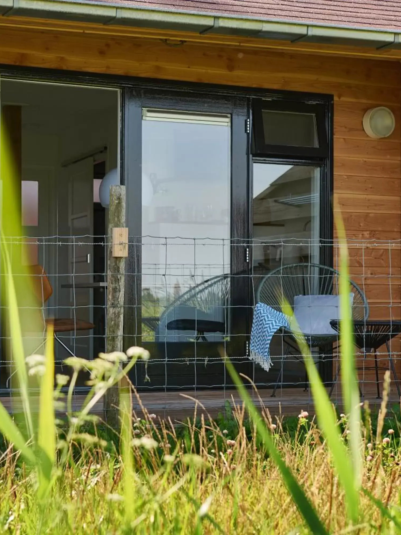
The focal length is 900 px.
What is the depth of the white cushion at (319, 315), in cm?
575.4
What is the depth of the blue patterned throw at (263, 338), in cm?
534.4
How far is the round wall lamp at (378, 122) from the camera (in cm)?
658.2
